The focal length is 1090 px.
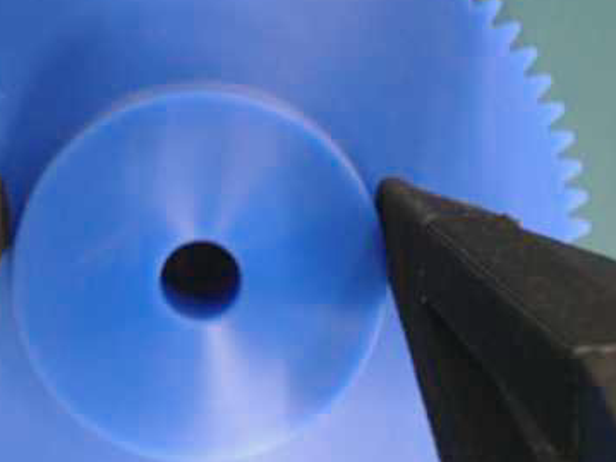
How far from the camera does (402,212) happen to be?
0.146m

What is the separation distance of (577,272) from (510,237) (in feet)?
0.046

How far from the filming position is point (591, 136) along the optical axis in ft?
0.638

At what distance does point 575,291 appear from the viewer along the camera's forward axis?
4.45 inches

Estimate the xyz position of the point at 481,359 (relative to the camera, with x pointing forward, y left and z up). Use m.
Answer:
(0.121, -0.019, -0.014)

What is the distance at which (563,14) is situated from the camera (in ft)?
0.622

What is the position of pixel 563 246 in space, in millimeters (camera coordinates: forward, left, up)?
(128, -29, -2)

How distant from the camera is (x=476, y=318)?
4.76 inches

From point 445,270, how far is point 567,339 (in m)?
0.031

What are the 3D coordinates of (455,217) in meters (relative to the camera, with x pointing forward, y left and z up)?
(0.139, -0.018, 0.002)

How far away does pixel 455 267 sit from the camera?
12.7 centimetres

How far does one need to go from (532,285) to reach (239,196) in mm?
56

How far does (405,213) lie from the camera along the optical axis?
14.5cm

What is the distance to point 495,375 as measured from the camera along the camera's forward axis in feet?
0.383

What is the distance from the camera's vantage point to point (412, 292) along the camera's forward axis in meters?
0.146
